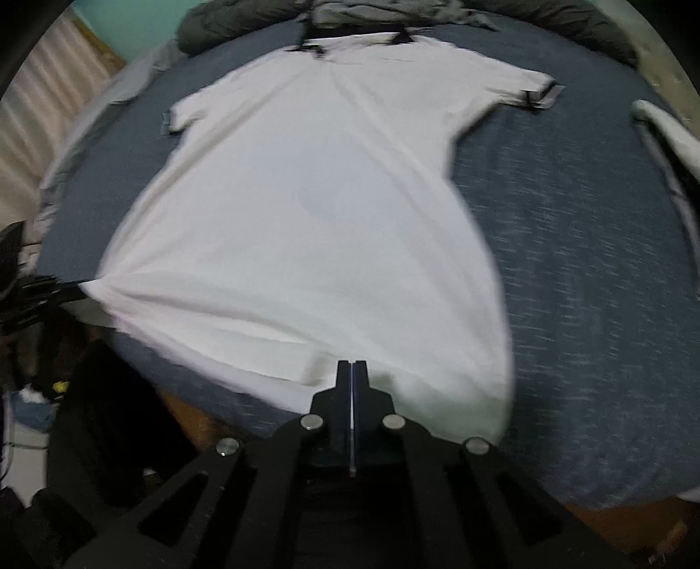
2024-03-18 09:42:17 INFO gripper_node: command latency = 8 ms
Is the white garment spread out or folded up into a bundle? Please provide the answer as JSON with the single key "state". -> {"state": "spread out"}
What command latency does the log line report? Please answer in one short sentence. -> The reported command latency is 8 ms.
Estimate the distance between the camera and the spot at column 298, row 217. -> The spot at column 298, row 217 is at a depth of 21 centimeters.
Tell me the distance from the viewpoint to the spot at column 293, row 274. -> The camera is separated from the spot at column 293, row 274 by 19 centimeters.
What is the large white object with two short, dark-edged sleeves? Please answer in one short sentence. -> It is a short-sleeved shirt.
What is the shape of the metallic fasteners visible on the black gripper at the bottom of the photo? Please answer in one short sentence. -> The fasteners are round.
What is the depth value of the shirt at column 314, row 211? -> In this image, the depth of the shirt at column 314, row 211 is roughly 21 centimeters.
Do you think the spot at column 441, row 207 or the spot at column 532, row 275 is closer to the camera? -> Measured from the camera, the closer of the spot at column 441, row 207 and the spot at column 532, row 275 is the spot at column 532, row 275.
